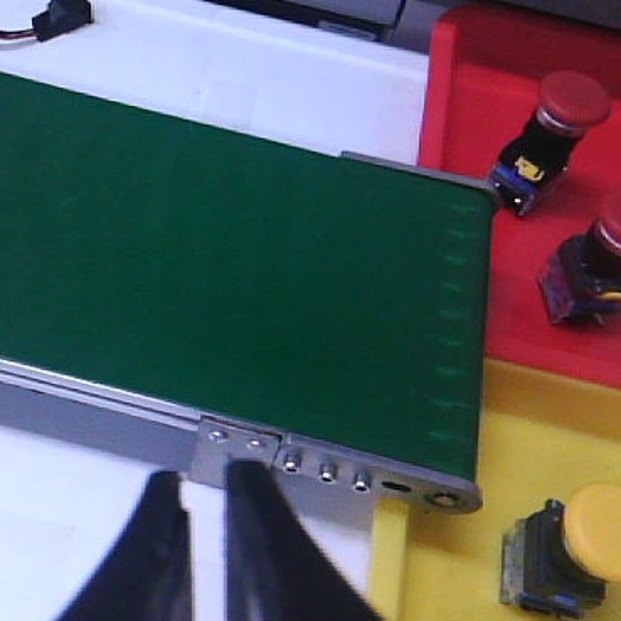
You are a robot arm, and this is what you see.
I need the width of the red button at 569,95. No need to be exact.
4cm
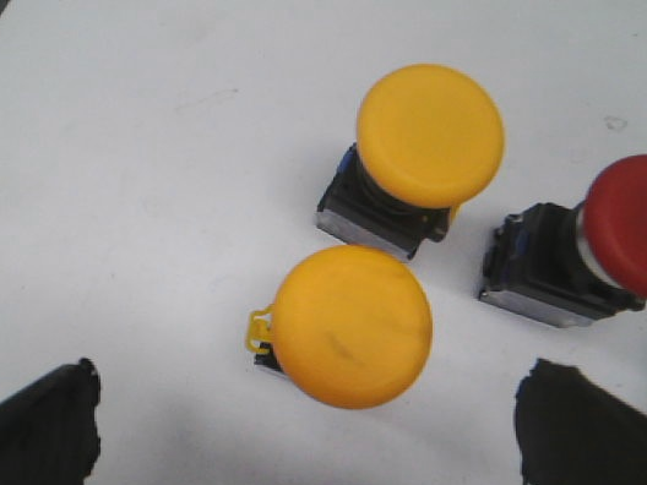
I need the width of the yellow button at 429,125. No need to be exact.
4cm
